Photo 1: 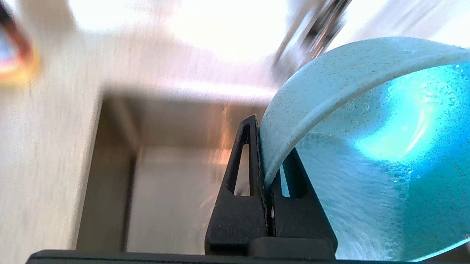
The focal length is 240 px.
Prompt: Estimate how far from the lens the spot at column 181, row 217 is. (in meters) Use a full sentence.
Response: In camera coordinates, the spot at column 181, row 217 has a depth of 0.453 m.

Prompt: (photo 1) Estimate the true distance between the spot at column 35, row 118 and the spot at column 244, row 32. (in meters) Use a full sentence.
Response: The straight-line distance between the spot at column 35, row 118 and the spot at column 244, row 32 is 0.311 m.

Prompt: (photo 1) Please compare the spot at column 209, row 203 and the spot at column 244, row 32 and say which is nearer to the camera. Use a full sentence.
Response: Of the spot at column 209, row 203 and the spot at column 244, row 32, the lower depth value goes to the spot at column 244, row 32.

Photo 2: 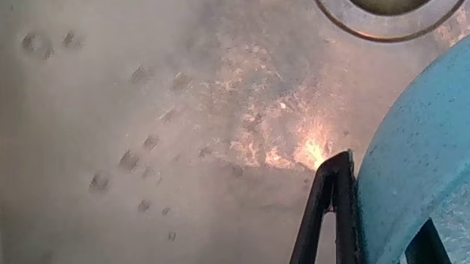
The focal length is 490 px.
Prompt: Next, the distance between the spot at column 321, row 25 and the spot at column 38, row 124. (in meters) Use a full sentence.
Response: distance from the spot at column 321, row 25 to the spot at column 38, row 124 is roughly 0.187 m

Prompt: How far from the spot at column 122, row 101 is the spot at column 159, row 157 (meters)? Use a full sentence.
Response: The estimated distance from the spot at column 122, row 101 to the spot at column 159, row 157 is 0.042 m.

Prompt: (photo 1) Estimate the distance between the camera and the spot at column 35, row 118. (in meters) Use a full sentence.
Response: The picture puts the spot at column 35, row 118 at a depth of 0.270 m.

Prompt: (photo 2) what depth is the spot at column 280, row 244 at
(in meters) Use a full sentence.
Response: The z-distance from the camera to the spot at column 280, row 244 is 0.353 m.

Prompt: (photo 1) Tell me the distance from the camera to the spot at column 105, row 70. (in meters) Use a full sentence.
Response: The distance from the camera to the spot at column 105, row 70 is 0.307 m.

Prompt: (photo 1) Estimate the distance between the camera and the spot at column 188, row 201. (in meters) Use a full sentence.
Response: Measured from the camera, the spot at column 188, row 201 is 0.469 m away.

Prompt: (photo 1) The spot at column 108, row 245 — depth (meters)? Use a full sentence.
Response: The scene depth at the spot at column 108, row 245 is 0.306 m.

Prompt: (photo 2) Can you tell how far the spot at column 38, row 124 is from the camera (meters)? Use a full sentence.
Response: The distance between the camera and the spot at column 38, row 124 comes out to 0.328 m.

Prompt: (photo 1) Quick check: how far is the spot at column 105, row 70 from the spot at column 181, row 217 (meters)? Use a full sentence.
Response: Measured point to point, the spot at column 105, row 70 and the spot at column 181, row 217 are 0.288 m apart.

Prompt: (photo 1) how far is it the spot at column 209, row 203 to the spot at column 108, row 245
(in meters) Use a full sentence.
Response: Measured in 3D, the distance from the spot at column 209, row 203 to the spot at column 108, row 245 is 0.206 m.

